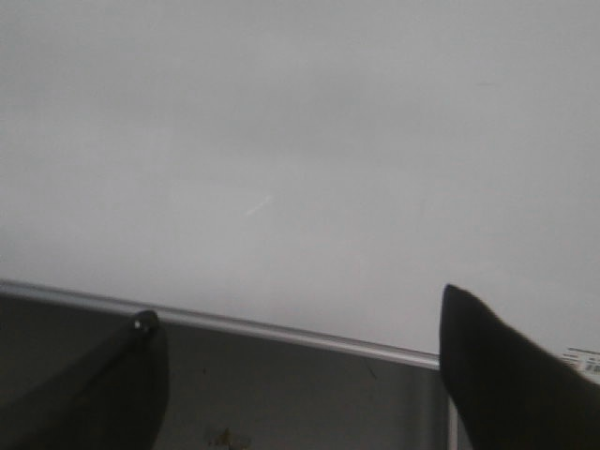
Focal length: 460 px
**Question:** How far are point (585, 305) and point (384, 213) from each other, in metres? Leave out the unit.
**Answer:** 0.184

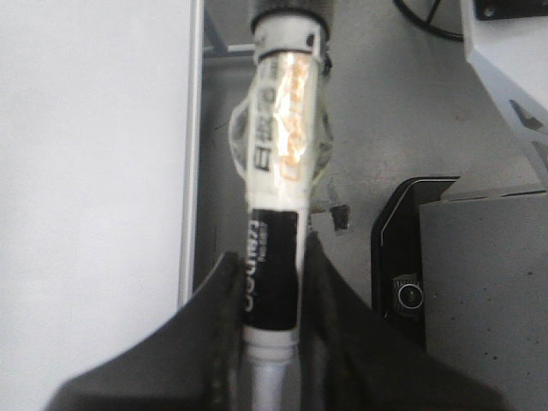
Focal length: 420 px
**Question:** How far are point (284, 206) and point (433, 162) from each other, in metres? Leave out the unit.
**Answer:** 0.991

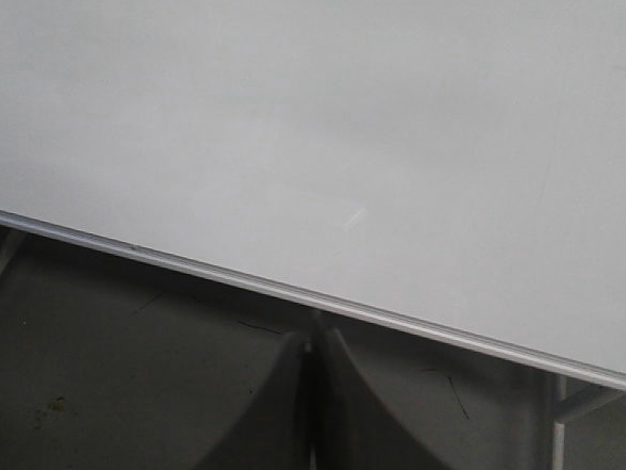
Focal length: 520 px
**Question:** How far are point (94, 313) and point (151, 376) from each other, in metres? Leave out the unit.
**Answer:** 0.197

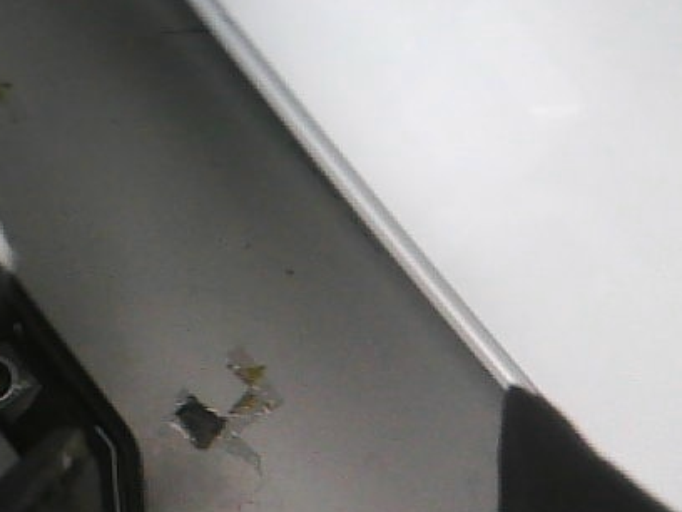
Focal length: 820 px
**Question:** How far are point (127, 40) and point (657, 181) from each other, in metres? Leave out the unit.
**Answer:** 0.838

